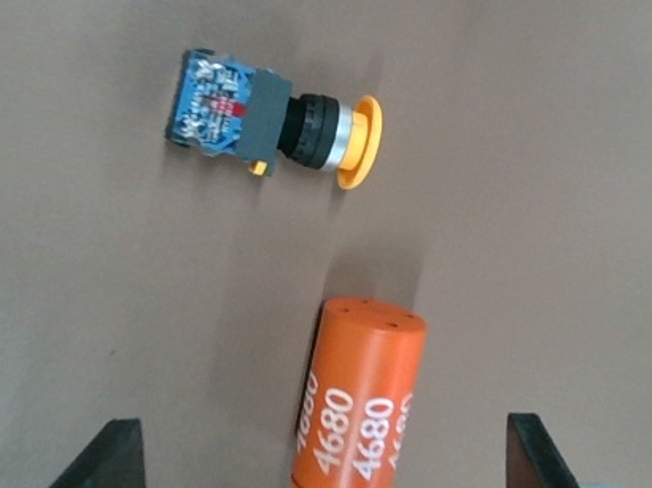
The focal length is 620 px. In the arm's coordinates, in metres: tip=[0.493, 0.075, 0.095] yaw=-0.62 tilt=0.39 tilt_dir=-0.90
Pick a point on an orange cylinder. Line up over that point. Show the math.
Orange cylinder: at (368, 353)
Spot straight below the gripper: (249, 298)
Offset right in the picture ≈ 0.039 m
Offset up in the picture ≈ -0.017 m
Picture right, in the arm's axes = (cos(yaw), sin(yaw)) = (cos(-0.62), sin(-0.62)) = (0.814, -0.581)
Picture up, in the arm's axes = (-sin(yaw), cos(yaw)) = (0.581, 0.814)
Move = offset right × picture right + offset up × picture up = 0.039 × (0.814, -0.581) + (-0.017) × (0.581, 0.814) = (0.022, -0.036) m
Goal = tip + move = (0.493, 0.075) + (0.022, -0.036) = (0.515, 0.039) m
Length of the move = √(0.022² + (-0.036)²) = 0.042 m
Lined up already (within 0.02 m)? 0.042 ≥ 0.02, so no
